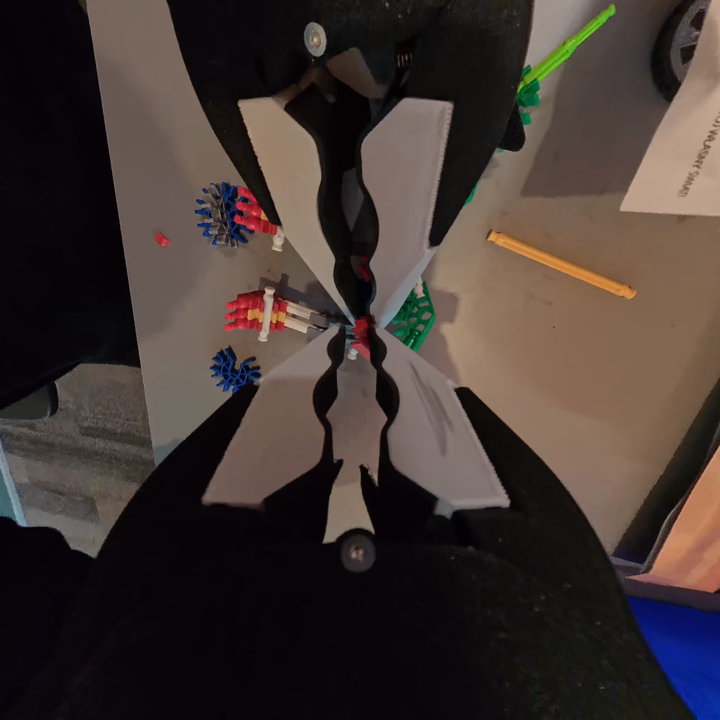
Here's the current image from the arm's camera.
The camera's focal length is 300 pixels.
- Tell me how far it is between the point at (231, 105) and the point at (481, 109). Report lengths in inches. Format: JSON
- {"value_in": 2.9}
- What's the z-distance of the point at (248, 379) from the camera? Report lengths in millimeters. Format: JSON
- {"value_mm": 229}
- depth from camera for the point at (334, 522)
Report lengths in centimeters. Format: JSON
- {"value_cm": 26.1}
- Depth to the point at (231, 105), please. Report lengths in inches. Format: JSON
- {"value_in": 3.6}
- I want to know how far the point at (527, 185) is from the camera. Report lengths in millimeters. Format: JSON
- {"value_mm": 166}
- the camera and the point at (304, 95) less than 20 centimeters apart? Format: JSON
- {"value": true}
